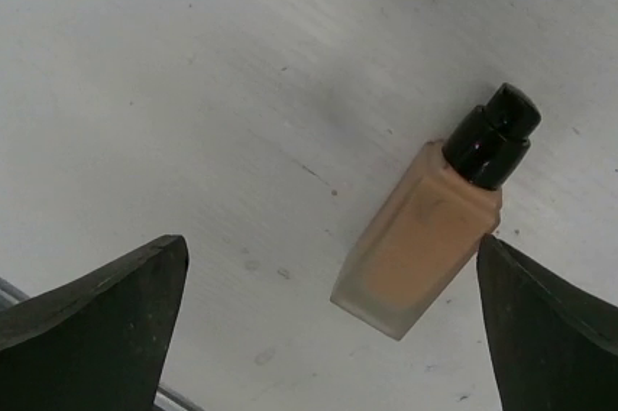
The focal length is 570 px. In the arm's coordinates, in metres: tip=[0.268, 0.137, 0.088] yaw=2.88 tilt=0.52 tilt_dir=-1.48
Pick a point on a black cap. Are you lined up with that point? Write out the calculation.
Black cap: at (488, 145)
Spot straight below the gripper: (376, 153)
Offset right in the image: about 0.039 m
Offset up in the image: about 0.016 m
Image right, in the arm's axes = (cos(yaw), sin(yaw)) = (cos(2.88), sin(2.88)) = (-0.966, 0.259)
Image up, in the arm's axes = (-sin(yaw), cos(yaw)) = (-0.259, -0.966)
Move = offset right * image right + offset up * image up = 0.039 * (-0.966, 0.259) + 0.016 * (-0.259, -0.966) = (-0.042, -0.005) m
Target = tip + move = (0.268, 0.137) + (-0.042, -0.005) = (0.226, 0.132) m
Length of the move = sqrt((-0.042)^2 + (-0.005)^2) = 0.042 m
Lined up (within 0.02 m)? 0.042 >= 0.02, so no
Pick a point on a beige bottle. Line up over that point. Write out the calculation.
Beige bottle: at (427, 232)
Spot straight below the gripper: (376, 153)
Offset right in the image: about 0.023 m
Offset up in the image: about -0.015 m
Image right, in the arm's axes = (cos(yaw), sin(yaw)) = (cos(2.88), sin(2.88)) = (-0.966, 0.259)
Image up, in the arm's axes = (-sin(yaw), cos(yaw)) = (-0.259, -0.966)
Move = offset right * image right + offset up * image up = 0.023 * (-0.966, 0.259) + (-0.015) * (-0.259, -0.966) = (-0.018, 0.020) m
Target = tip + move = (0.268, 0.137) + (-0.018, 0.020) = (0.250, 0.157) m
Length of the move = sqrt((-0.018)^2 + 0.020^2) = 0.027 m
Already lined up (within 0.02 m)? 0.027 >= 0.02, so no
